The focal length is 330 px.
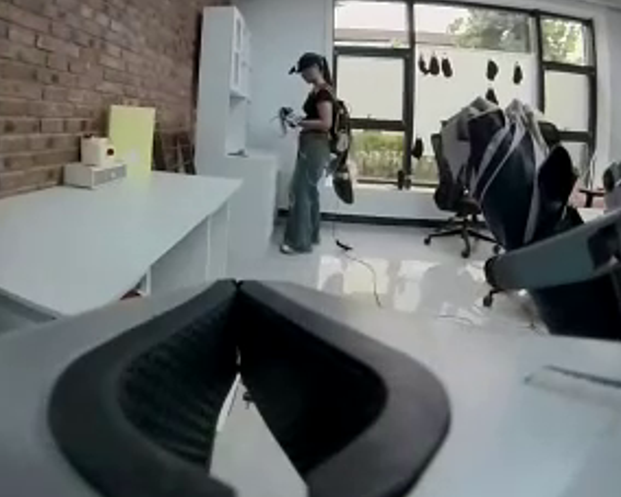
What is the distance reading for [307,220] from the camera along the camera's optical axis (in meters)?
2.587

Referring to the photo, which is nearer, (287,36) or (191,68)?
(191,68)

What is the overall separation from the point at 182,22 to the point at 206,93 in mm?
533

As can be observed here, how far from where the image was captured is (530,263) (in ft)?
0.710

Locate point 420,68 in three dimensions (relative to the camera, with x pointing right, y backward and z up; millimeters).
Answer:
(1309, -3287, 1867)

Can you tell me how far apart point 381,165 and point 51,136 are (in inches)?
127.51

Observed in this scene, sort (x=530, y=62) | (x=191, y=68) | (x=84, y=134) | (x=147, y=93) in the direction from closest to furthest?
(x=84, y=134) → (x=147, y=93) → (x=191, y=68) → (x=530, y=62)

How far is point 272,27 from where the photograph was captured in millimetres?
2760

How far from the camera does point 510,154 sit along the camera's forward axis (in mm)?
230

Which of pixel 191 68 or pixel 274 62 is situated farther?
pixel 274 62

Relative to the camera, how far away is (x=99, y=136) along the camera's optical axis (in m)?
1.122

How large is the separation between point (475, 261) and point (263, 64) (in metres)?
2.663

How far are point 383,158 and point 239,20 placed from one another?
215.1 centimetres

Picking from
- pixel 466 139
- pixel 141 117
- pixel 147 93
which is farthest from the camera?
pixel 147 93

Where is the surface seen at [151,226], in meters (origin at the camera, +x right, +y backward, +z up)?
(-0.386, -0.766, 0.037)

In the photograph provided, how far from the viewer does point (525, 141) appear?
0.762 feet

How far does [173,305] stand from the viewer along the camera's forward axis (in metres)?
0.096

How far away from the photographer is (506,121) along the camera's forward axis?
0.237 meters

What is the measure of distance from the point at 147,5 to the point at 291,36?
6.457 feet

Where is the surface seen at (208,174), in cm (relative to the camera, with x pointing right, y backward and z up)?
(-72.7, -227.6, 51.4)

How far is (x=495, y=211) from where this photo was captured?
0.825 feet

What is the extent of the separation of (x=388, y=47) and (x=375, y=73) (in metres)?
0.330

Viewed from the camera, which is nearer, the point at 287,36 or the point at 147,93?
the point at 147,93
